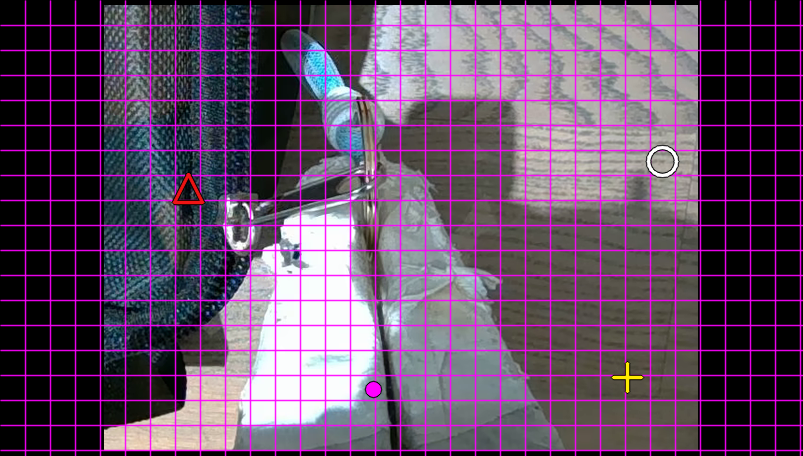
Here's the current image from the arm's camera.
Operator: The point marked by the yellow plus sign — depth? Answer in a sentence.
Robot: Along the camera's viewing axis, the point marked by the yellow plus sign is 0.317 m out.
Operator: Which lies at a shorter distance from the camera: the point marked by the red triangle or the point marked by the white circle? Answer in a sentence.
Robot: Between the point marked by the red triangle and the point marked by the white circle, the one more in the foreground is the point marked by the red triangle.
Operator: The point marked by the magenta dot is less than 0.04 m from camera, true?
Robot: no
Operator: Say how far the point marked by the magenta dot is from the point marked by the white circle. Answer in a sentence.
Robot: Taking depth into account, the point marked by the magenta dot and the point marked by the white circle are 0.258 m apart.
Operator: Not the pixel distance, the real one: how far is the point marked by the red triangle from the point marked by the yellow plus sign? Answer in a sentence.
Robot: distance from the point marked by the red triangle to the point marked by the yellow plus sign is roughly 0.267 m
